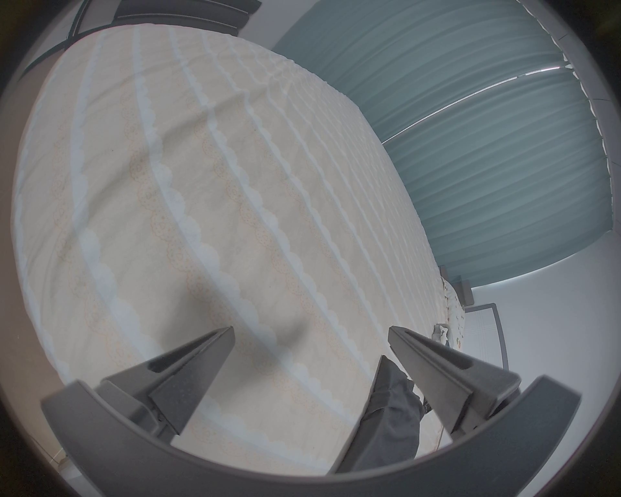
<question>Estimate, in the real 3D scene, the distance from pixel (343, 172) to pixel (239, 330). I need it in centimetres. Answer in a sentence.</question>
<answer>Measured point to point, pixel (343, 172) and pixel (239, 330) are 34.6 cm apart.</answer>
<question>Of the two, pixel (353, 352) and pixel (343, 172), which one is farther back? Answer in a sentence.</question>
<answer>From the camera's viewpoint, the farther of pixel (353, 352) and pixel (343, 172) is pixel (343, 172).</answer>
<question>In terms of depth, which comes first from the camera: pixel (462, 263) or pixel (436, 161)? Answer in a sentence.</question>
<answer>Comparing pixel (462, 263) and pixel (436, 161), the smaller distance from the camera belongs to pixel (436, 161).</answer>
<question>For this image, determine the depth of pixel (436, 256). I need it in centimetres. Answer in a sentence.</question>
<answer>The camera is separated from pixel (436, 256) by 144.2 cm.</answer>
